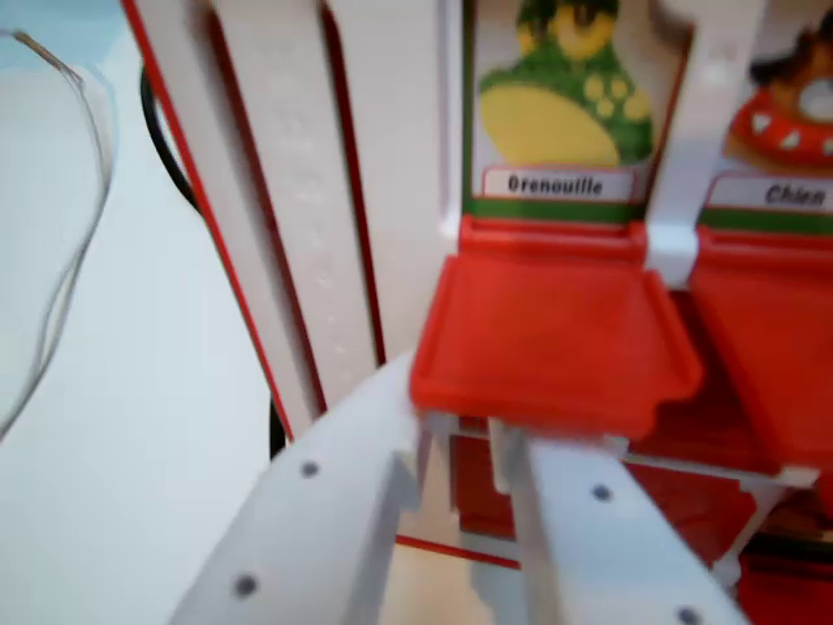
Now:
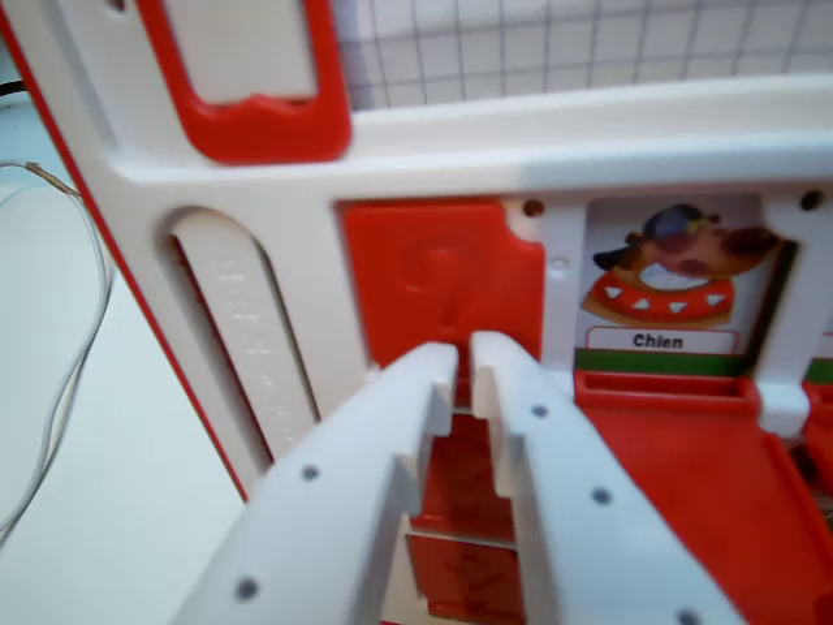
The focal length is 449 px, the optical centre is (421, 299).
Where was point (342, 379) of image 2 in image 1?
[405, 230]
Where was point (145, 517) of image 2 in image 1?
[152, 416]
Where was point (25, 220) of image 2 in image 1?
[16, 105]
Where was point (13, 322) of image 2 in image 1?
[5, 213]
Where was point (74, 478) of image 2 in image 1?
[75, 376]
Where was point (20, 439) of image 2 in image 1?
[15, 335]
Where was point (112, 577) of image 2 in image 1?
[117, 475]
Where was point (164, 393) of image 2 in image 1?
[172, 292]
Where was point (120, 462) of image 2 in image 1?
[125, 361]
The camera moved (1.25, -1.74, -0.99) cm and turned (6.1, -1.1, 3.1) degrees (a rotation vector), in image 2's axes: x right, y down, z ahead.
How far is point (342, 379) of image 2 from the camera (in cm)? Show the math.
In image 1: (405, 230)
Lens distortion: small
With the camera's turn undone = (405, 230) rotated by (-6.1, 1.1, -3.1) degrees = (411, 279)
Disparity in y = 279 - 379 = -100 px
Pixels from centre = 279 - 299 = -20 px
Depth = (focal length · move down - pixels from centre · move ahead) / disparity = (449 · (-1.74) - (-20) · (-0.99)) / (-100) = (-781.26 - 19.8) / (-100) = -801.06 / (-100) = 8.0 cm
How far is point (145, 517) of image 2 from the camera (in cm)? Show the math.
In image 1: (152, 416)
Lens distortion: small
With the camera's turn undone = (152, 416) rotated by (-6.1, 1.1, -3.1) degrees = (162, 482)
Disparity in y = 482 - 517 = -35 px
Pixels from centre = 482 - 299 = 183 px
Depth = (focal length · move down - pixels from centre · move ahead) / disparity = (449 · (-1.74) - 183 · (-0.99)) / (-35) = (-781.26 - (-181.17)) / (-35) = -600.09 / (-35) = 17.1 cm
